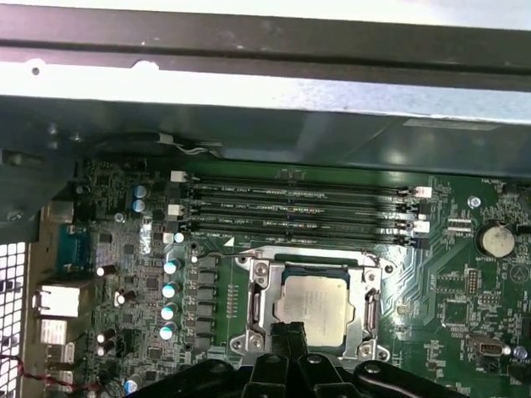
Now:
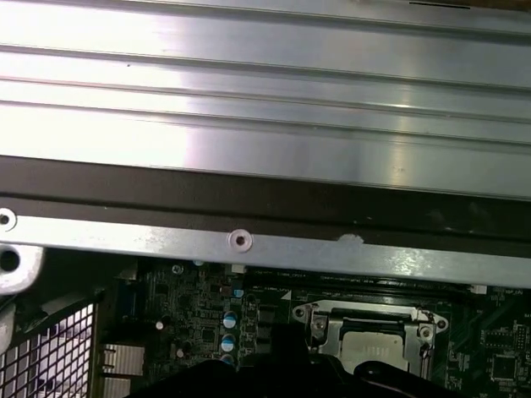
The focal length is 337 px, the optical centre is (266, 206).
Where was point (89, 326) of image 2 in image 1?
[20, 265]
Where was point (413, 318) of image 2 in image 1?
[360, 263]
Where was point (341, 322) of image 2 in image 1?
[282, 266]
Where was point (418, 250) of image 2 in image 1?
[217, 75]
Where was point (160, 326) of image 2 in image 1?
[101, 272]
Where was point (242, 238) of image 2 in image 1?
[37, 69]
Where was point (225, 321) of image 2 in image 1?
[165, 267]
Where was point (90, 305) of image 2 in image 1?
[21, 243]
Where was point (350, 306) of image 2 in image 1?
[294, 251]
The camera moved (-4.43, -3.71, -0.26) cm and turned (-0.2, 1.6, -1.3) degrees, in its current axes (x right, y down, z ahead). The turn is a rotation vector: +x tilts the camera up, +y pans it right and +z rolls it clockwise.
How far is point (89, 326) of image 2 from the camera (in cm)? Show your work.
Match in image 1: (20, 265)
Lens distortion: small
Corrected for the turn = (20, 265) rotated by (0.2, -1.6, 1.3) degrees = (4, 259)
Disparity in x = 4 − 89 = -85 px
Pixels from centre = 4 − 266 = -262 px
Depth = (focal length × move right − pixels from centre × move ahead) ÷ disparity = (337 × (-4.43) − (-262) × (-0.26)) ÷ (-85) = (-1492.91 − 68.12) ÷ (-85) = -1561.03 ÷ (-85) = 18.4 cm
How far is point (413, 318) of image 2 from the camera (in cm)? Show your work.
Match in image 1: (360, 263)
Lens distortion: small
Corrected for the turn = (360, 263) rotated by (0.2, -1.6, 1.3) degrees = (349, 263)
Disparity in x = 349 − 413 = -64 px
Pixels from centre = 349 − 266 = 83 px
Depth = (focal length × move right − pixels from centre × move ahead) ÷ disparity = (337 × (-4.43) − 83 × (-0.26)) ÷ (-64) = (-1492.91 − (-21.58)) ÷ (-64) = -1471.33 ÷ (-64) = 23.0 cm
